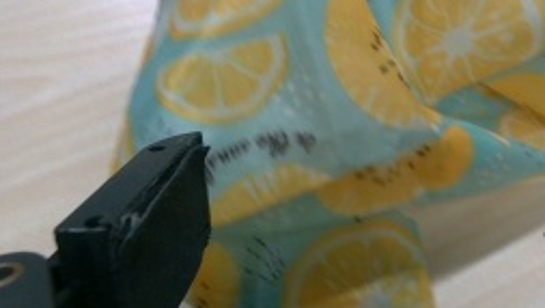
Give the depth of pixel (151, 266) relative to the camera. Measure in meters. 0.080
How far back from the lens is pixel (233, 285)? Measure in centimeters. 13.9
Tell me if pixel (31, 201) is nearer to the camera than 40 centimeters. Yes
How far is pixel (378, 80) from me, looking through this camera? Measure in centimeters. 12.1
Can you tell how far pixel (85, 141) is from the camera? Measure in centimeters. 19.6
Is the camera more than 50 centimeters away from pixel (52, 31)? No
